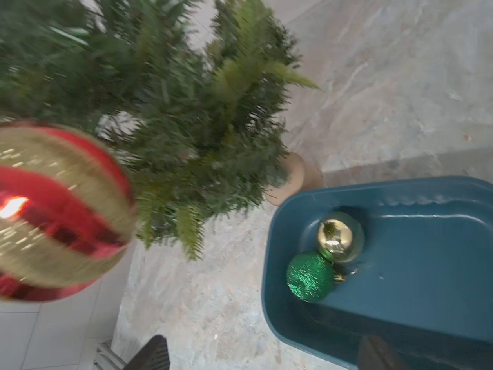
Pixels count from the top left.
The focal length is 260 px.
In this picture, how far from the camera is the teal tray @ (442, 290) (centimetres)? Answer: 26
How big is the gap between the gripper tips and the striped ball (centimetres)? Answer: 11
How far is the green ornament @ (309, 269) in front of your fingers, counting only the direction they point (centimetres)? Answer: 18
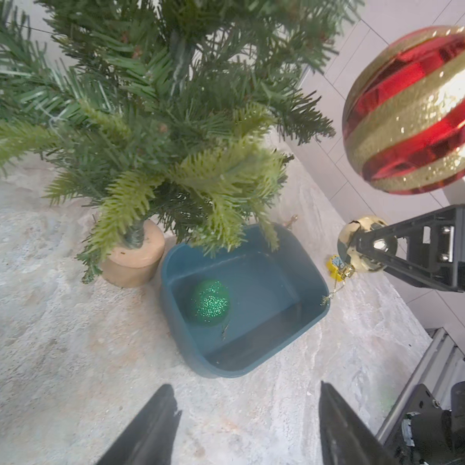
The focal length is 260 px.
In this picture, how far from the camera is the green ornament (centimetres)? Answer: 34
